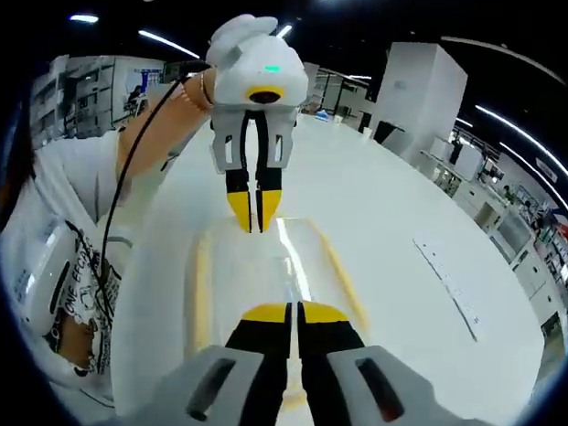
In this photo, of the thin grey strip at (x=453, y=283) and the spot at pixel (x=391, y=81), the one closer to the camera is the thin grey strip at (x=453, y=283).
Measured from the camera, the farther of the spot at pixel (x=335, y=70) and the spot at pixel (x=251, y=102) is the spot at pixel (x=335, y=70).
The spot at pixel (x=330, y=170) lies at a distance from the thin grey strip at (x=453, y=283) of about 477 millimetres.
